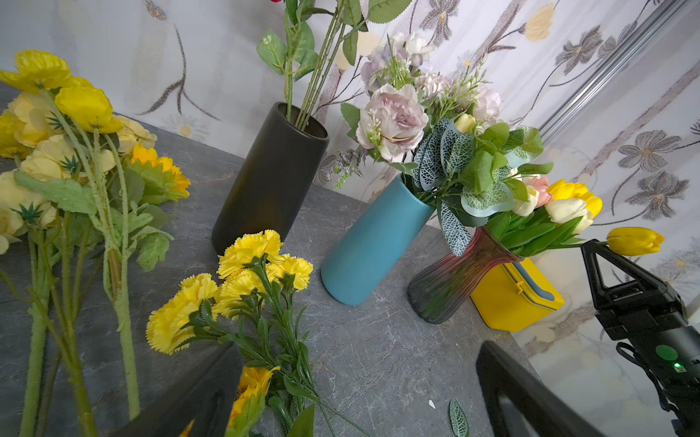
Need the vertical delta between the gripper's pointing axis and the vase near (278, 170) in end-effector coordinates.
0.008 metres up.
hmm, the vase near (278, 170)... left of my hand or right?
Left, judging by the image.
